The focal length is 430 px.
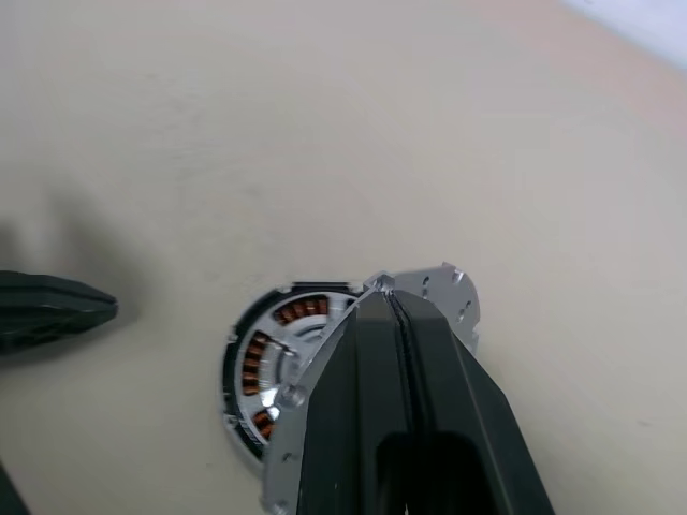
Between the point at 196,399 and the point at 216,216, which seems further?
the point at 216,216

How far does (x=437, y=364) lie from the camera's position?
0.220 feet

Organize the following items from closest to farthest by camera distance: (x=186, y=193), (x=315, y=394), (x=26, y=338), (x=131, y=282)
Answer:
(x=315, y=394)
(x=26, y=338)
(x=131, y=282)
(x=186, y=193)

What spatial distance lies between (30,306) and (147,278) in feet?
0.179

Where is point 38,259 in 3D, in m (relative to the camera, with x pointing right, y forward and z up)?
(-0.147, 0.206, 0.000)

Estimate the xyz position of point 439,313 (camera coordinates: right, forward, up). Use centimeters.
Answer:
(1.9, 7.9, -1.0)

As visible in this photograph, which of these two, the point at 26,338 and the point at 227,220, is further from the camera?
the point at 227,220

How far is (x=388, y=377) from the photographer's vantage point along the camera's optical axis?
6.5cm

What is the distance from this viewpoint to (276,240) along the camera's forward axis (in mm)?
242

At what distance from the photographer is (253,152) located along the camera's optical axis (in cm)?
28.1

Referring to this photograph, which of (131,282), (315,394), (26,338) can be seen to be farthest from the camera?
(131,282)

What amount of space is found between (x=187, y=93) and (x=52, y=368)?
206 millimetres

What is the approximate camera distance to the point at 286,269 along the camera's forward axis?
0.232 meters

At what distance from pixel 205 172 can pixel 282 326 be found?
0.126m

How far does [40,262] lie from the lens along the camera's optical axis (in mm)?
205

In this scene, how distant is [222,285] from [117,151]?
116mm

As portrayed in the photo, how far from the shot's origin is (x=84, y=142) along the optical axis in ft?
0.837

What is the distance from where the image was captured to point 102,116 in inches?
10.66

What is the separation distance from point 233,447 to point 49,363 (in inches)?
3.42

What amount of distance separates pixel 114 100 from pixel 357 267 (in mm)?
200

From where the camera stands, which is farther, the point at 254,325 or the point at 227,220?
the point at 227,220

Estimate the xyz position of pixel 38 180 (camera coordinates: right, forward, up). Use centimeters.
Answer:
(-16.6, 23.2, 4.4)

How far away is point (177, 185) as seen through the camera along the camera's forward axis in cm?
25.2
